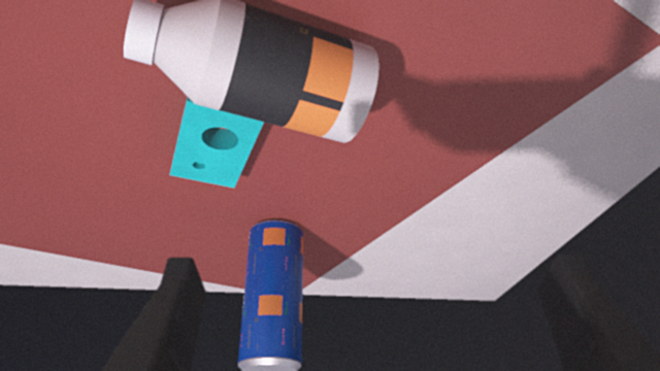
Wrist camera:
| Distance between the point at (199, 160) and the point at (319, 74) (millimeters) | 142 mm |
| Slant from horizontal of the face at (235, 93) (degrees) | 8° |
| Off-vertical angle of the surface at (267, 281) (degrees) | 0° |
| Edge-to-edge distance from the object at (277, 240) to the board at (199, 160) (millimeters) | 81 mm |
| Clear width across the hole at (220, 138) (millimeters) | 25 mm |
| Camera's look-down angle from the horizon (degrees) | 33° |
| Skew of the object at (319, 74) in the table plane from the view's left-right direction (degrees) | 23° |
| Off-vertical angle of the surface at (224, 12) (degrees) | 5° |
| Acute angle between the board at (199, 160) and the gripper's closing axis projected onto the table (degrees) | 66° |
